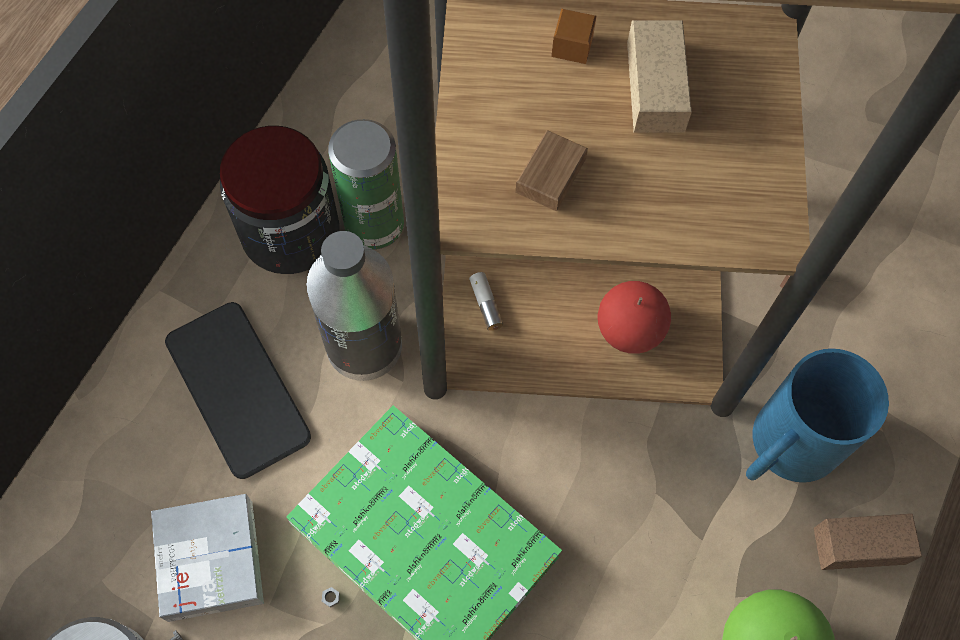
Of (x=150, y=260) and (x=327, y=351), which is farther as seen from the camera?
(x=150, y=260)

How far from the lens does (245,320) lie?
0.955 meters

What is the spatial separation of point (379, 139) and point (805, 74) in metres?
0.442

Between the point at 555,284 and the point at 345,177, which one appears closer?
the point at 345,177

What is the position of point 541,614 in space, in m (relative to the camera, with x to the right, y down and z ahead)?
(0.048, 0.229, 0.872)

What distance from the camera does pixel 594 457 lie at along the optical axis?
0.921 m

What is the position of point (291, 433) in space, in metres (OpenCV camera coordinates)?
(-0.154, 0.093, 0.917)

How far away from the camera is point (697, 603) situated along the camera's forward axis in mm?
876

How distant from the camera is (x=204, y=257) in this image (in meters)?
0.987

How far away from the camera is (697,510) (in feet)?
2.968

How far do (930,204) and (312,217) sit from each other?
1.820 ft

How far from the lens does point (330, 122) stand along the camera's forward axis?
41.02 inches

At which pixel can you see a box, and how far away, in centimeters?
[658,76], 72.1 centimeters

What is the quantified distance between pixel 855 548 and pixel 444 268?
1.337 ft

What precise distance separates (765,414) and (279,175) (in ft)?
1.412

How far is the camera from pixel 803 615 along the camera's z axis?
80.5 centimetres

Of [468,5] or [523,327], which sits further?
[523,327]

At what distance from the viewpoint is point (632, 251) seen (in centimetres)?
70.1
